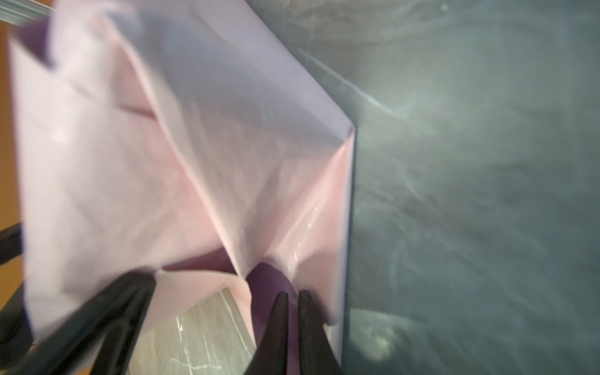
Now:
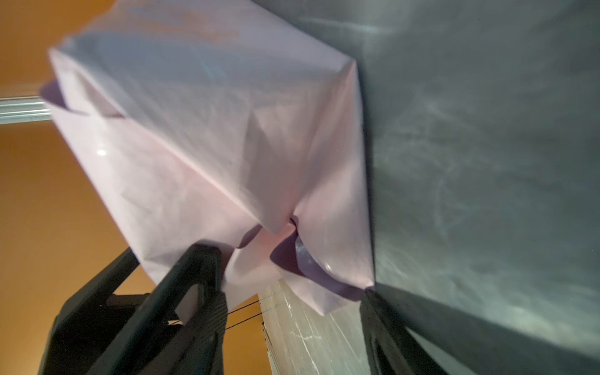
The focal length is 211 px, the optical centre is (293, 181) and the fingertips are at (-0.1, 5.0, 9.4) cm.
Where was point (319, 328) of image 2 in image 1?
[221, 356]
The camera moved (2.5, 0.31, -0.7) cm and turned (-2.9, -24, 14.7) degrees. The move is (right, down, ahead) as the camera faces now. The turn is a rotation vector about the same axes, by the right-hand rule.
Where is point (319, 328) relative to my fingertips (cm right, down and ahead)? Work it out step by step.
Match in image 1: (221, 356)
Lens distortion: small
Without the rotation = (221, 356) rotated by (2.9, 24, -14.7) degrees = (355, 338)
Disparity in x = 355 - 319 = 36 px
Pixels from centre = 355 - 293 = 62 px
Depth = (focal length * move right - pixels from centre * move ahead) / disparity = (211 * 2.5 - 62 * (-0.7)) / 36 = (527.5 - (-43.4)) / 36 = 570.9 / 36 = 15.9 cm
Right of the camera ~ 1.9 cm
Down from the camera ~ 10.4 cm
From the fingertips = (right, down, depth) - fingertips = (1.9, 10.4, 15.9) - (-0.1, 5.0, 9.4) = (2.0, 5.4, 6.5) cm
Is that point where the fingertips would close? no
